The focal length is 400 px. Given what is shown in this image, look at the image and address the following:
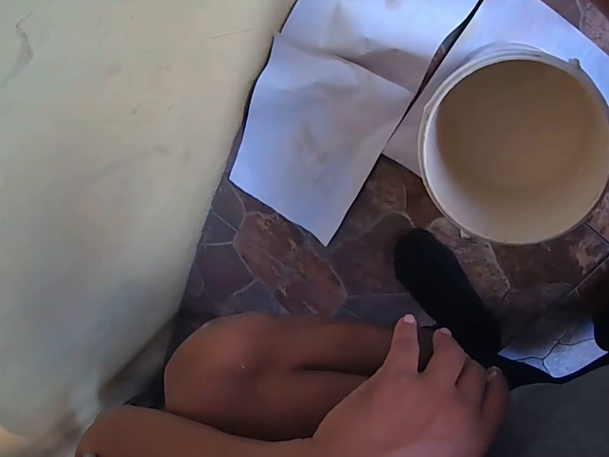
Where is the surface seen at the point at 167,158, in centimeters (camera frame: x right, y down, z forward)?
(-18.8, -9.0, 51.5)

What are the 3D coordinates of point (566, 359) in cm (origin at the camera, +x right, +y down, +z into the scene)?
(46.1, 25.8, 58.5)

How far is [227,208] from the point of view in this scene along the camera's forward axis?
0.748 metres

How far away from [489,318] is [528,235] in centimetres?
32.2

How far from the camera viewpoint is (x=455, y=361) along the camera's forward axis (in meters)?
0.221

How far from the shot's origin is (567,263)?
502 millimetres

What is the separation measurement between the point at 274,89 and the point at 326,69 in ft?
0.295

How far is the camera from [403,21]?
1.447 feet

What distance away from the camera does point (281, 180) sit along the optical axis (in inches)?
25.54

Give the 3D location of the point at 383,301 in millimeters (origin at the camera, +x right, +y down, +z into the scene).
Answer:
(136, 129, 685)

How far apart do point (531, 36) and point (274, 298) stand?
2.153ft

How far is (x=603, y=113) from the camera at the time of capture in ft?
0.817

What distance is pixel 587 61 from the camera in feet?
1.181

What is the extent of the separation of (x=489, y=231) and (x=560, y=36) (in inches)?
10.43

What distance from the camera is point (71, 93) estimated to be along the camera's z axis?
28.3 centimetres

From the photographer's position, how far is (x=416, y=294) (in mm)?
640

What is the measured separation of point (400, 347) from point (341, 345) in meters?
0.111
